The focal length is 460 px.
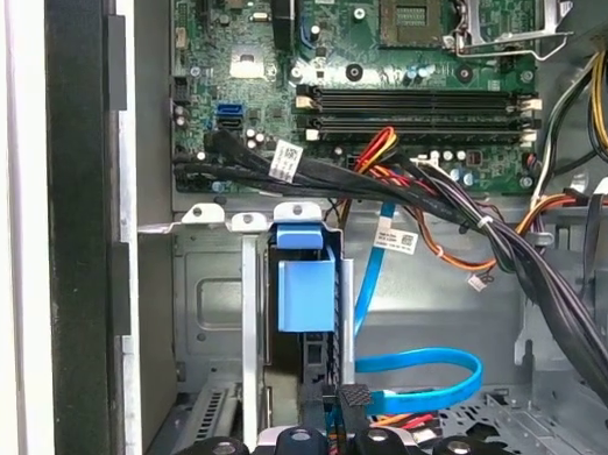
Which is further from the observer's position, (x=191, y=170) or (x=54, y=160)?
(x=191, y=170)

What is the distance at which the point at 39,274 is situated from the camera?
0.318m

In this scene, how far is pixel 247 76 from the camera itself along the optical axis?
0.303 m

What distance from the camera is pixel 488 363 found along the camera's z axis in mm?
336

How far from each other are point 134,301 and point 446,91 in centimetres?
24.2

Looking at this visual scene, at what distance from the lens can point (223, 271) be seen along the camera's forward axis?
0.320 m

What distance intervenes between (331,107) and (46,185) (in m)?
0.193

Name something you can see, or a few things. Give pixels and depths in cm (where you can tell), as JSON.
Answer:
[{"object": "cage walls", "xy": [252, 329], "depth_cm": 17.1}, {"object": "blue disk wire", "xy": [433, 399]}, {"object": "blue carrier", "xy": [308, 291], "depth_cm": 17.0}]

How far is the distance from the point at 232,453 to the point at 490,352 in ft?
0.913

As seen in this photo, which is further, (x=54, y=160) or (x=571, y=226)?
(x=571, y=226)

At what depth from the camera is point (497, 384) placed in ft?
1.103

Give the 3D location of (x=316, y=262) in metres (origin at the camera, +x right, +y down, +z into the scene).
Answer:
(0.004, 0.013, 0.170)

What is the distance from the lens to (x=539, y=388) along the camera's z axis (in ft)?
1.033

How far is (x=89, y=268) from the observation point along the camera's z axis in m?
0.149

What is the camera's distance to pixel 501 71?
1.024 ft

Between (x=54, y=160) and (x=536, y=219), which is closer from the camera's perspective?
(x=54, y=160)

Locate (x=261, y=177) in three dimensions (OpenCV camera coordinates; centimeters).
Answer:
(-2.3, -2.6, 24.5)

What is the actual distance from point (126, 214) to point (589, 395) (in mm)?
271
